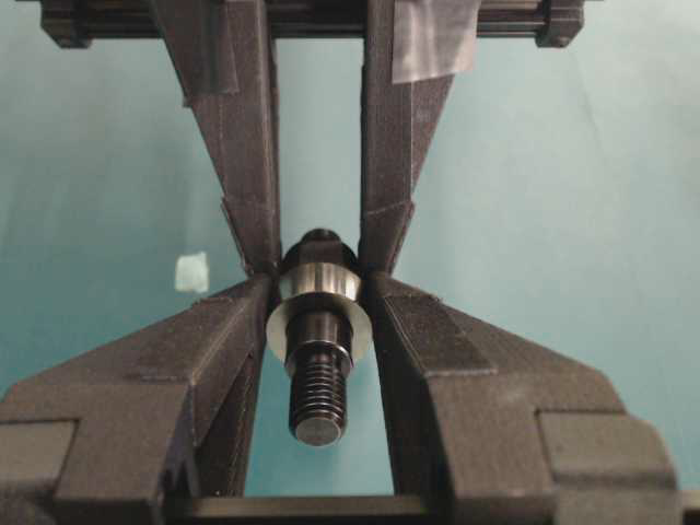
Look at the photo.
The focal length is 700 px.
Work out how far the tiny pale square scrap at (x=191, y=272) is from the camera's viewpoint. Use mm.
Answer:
265 mm.
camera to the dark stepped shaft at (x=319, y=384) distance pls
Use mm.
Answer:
147 mm.
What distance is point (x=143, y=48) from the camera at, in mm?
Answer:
325 mm.
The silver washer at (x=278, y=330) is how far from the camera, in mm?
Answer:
164 mm.
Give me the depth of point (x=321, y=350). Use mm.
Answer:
155 mm.
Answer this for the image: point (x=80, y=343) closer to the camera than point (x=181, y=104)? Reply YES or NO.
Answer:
YES.
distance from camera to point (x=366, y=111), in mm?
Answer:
155 mm.
